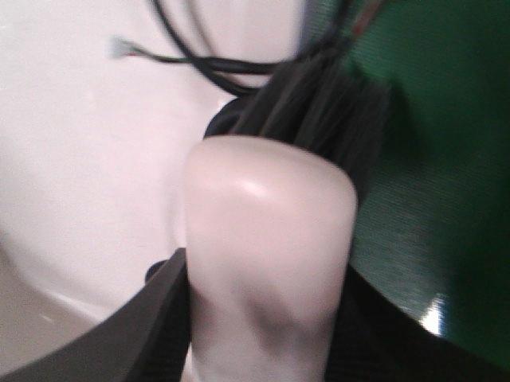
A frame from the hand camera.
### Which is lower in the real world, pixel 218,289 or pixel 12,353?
pixel 12,353

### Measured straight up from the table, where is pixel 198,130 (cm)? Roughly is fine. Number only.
0

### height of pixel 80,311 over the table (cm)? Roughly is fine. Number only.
0

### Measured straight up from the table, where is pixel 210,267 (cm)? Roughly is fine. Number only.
7

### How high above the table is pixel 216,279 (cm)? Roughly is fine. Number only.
7

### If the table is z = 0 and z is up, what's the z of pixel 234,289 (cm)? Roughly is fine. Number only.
7

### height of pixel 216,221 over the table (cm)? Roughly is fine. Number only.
7

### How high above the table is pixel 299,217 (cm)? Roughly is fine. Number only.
6

